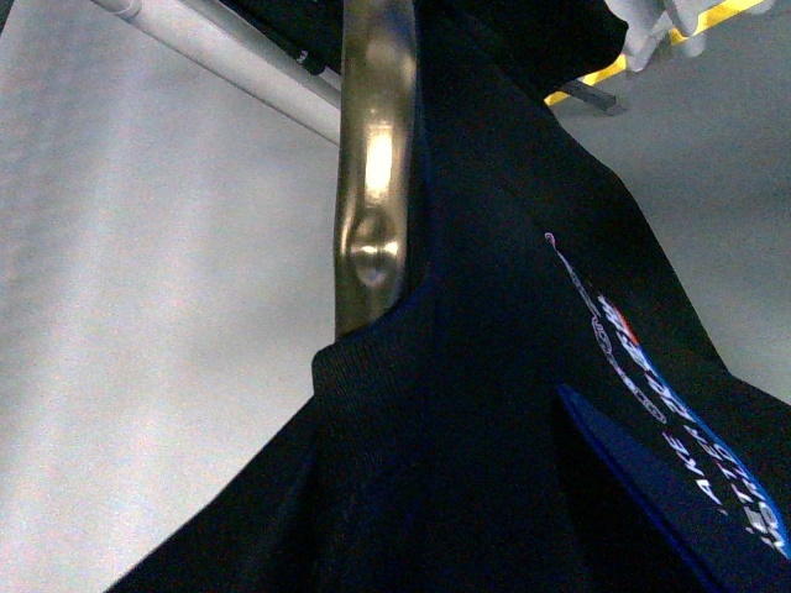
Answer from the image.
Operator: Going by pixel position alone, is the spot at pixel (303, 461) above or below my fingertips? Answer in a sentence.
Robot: The spot at pixel (303, 461) appears below the fingertips in the picture.
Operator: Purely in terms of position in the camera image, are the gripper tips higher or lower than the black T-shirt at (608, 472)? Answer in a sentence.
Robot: In the camera image, the gripper tips appear higher than the black T-shirt at (608, 472).
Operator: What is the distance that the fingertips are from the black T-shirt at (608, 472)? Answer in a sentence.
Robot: The distance from the fingertips to the black T-shirt is 1.4 in.
